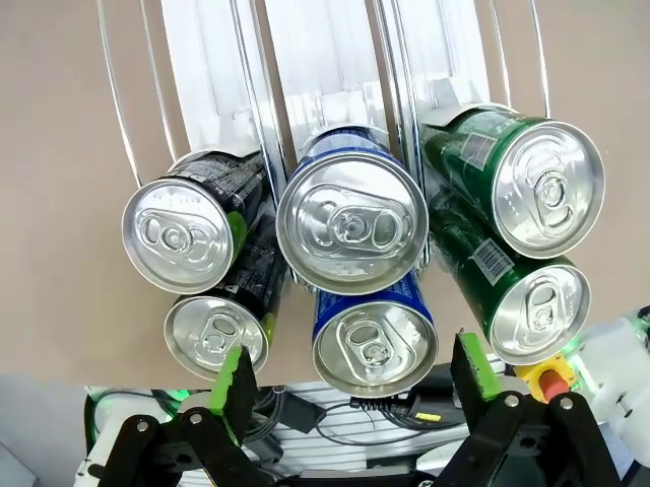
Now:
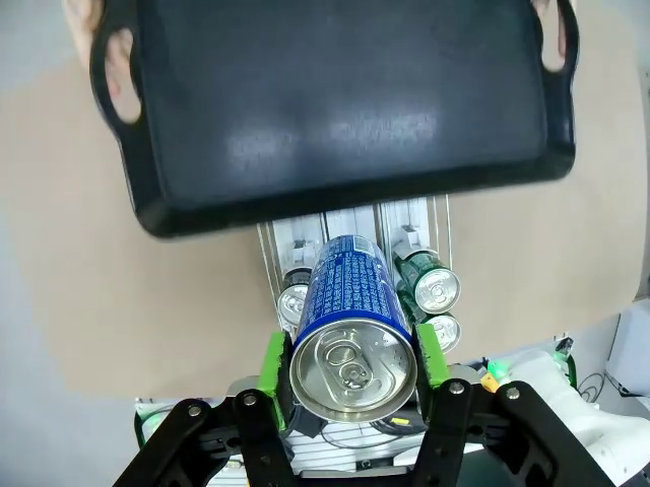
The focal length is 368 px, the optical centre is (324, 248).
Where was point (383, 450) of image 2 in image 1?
[403, 447]
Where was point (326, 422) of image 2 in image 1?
[325, 413]
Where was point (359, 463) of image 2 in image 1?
[370, 461]
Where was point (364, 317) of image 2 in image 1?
moved
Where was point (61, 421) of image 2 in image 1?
[62, 387]
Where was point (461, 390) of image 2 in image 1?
on the gripper
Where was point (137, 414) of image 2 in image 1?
[88, 396]
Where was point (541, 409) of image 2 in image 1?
on the gripper
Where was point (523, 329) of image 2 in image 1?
[627, 289]
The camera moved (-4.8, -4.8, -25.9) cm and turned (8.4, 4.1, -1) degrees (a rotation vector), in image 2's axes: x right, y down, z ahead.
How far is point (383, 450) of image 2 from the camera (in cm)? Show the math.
In image 1: (403, 447)
Lens distortion: too large to triangulate
Depth ≈ 80.3 cm
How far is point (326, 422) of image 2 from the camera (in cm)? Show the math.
In image 1: (325, 413)
Lens distortion: too large to triangulate
Depth ≈ 74.9 cm
